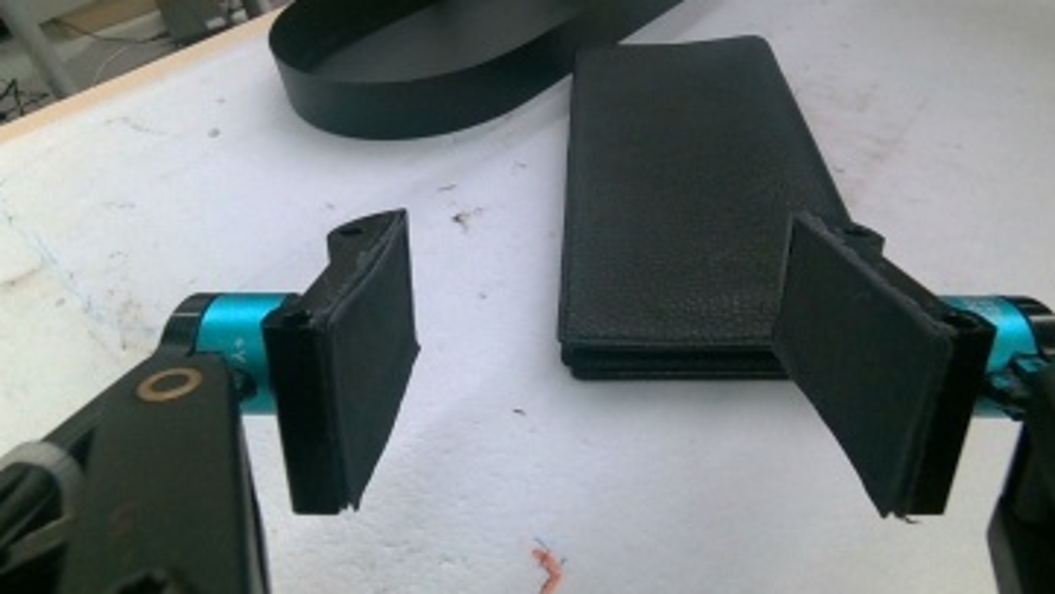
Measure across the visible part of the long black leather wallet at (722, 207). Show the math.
Real size ≈ 9.5 cm
Edges: (565, 207), (843, 207)
Size in the image = 843 − 565 = 278 px
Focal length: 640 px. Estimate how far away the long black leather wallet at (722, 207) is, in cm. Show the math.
Distance = focal length × real size ÷ size in the image = 640 × 9.5 ÷ 278 = 21.9 cm
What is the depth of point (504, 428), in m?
0.183
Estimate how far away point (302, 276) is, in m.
0.236
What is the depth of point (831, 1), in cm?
36.9
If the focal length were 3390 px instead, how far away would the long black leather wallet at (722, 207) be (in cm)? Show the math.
Distance = focal length × real size ÷ size in the image = 3390 × 9.5 ÷ 278 = 115.8 cm
